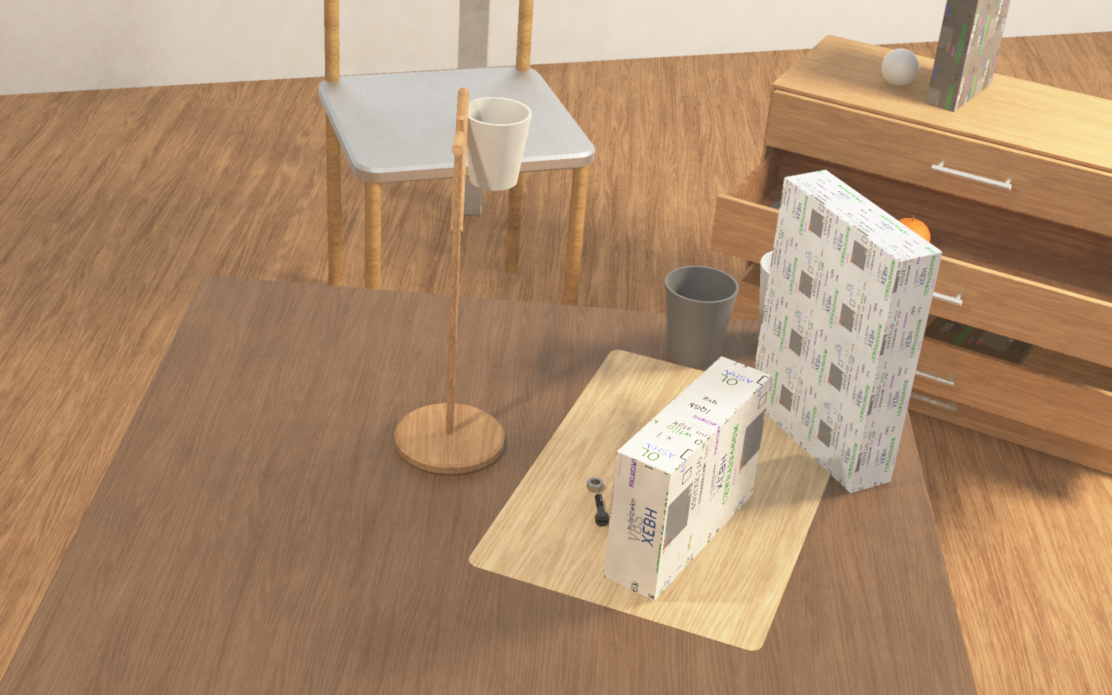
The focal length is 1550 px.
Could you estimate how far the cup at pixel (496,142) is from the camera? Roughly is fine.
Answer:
1.7m from the camera.
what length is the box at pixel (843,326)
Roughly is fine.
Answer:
0.3m, roughly.
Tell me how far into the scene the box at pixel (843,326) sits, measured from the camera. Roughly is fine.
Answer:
Its depth is about 1.6m.
